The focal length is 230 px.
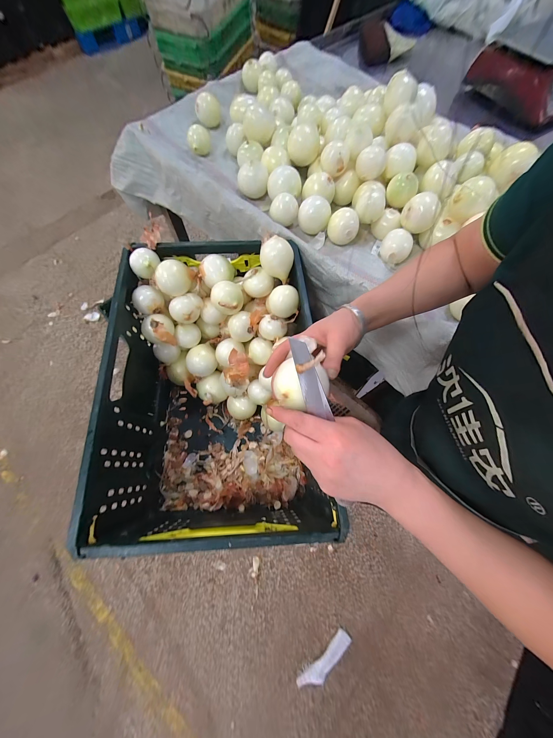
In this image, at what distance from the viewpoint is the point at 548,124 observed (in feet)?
2.74

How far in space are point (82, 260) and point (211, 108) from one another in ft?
4.56

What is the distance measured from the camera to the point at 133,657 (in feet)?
2.99

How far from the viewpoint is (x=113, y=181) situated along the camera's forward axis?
0.75 meters

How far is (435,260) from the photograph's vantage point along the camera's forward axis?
13.33 inches

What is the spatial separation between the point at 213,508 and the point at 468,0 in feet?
8.24

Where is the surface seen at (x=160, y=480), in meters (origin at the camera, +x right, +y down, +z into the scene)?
(-0.292, 0.281, 0.587)

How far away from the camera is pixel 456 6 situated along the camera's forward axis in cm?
119.0

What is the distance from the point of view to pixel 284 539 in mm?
336

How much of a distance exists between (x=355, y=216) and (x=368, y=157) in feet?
0.49

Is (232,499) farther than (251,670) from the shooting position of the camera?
No

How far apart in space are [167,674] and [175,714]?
116 millimetres

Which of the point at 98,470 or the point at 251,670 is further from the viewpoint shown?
the point at 251,670

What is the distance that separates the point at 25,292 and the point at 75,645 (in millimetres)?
1821

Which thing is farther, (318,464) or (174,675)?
(174,675)

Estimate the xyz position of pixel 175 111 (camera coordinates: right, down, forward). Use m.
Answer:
(-0.317, -0.806, 0.733)

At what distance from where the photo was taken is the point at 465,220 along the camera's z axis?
519mm

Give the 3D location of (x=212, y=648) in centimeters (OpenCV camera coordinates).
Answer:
(-25.4, 110.4, 92.2)

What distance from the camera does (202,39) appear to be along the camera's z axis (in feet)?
3.90

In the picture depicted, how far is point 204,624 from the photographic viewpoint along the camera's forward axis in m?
0.95

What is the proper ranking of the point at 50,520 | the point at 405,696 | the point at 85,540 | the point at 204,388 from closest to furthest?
the point at 85,540 → the point at 204,388 → the point at 405,696 → the point at 50,520

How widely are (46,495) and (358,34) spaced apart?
268.0 centimetres

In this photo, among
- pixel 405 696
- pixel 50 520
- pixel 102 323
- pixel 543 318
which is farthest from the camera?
pixel 102 323
